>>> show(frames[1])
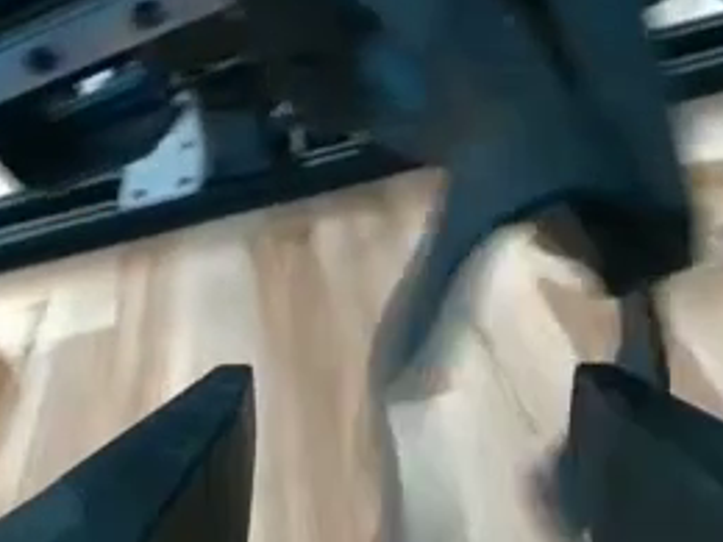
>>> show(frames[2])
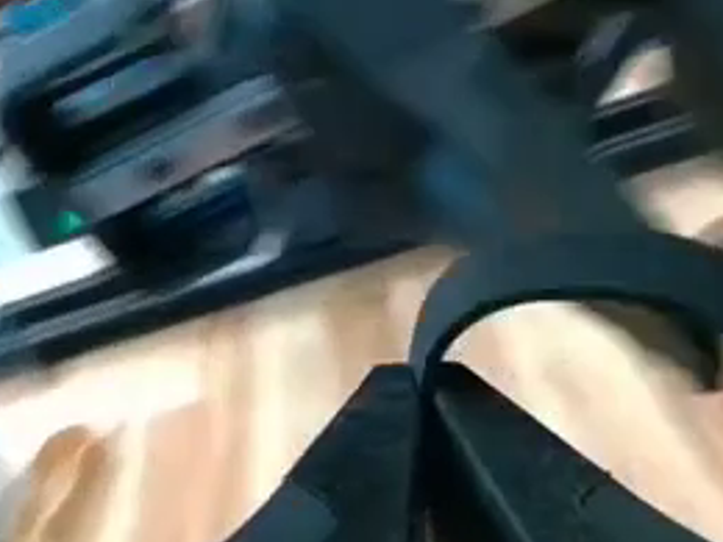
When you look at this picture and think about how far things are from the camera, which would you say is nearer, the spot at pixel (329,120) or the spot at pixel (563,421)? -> The spot at pixel (329,120).
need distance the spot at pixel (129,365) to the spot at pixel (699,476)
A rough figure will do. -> 34cm.
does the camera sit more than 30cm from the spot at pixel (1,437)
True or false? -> True.
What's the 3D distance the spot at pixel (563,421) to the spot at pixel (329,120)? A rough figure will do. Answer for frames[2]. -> 29cm.
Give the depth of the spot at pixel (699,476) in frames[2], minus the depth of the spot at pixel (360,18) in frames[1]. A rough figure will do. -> 21cm.
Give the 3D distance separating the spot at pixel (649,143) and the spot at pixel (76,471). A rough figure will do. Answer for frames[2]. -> 38cm.
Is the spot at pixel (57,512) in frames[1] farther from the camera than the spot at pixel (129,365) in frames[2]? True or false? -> False.
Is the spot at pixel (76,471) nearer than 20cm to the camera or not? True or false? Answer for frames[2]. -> False.
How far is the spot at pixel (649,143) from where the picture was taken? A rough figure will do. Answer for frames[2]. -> 55cm.
